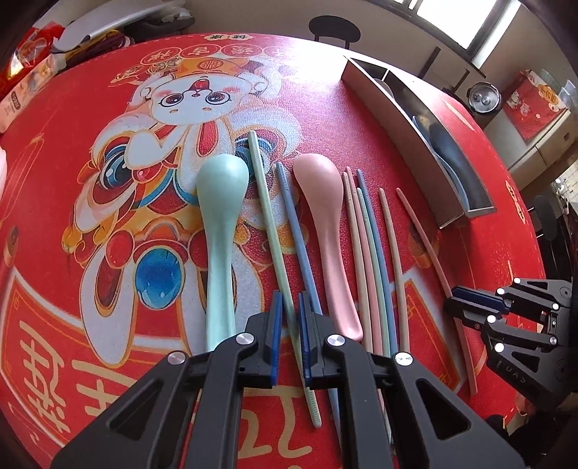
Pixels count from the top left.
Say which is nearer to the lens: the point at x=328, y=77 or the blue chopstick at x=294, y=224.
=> blue chopstick at x=294, y=224
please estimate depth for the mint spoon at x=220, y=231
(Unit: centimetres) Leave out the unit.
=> 13.0
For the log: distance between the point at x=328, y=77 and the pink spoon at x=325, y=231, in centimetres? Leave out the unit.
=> 26.9
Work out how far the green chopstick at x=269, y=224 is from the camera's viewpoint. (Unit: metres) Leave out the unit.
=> 0.147
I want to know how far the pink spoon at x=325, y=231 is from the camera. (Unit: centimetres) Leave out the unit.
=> 14.6
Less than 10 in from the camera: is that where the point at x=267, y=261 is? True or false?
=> true
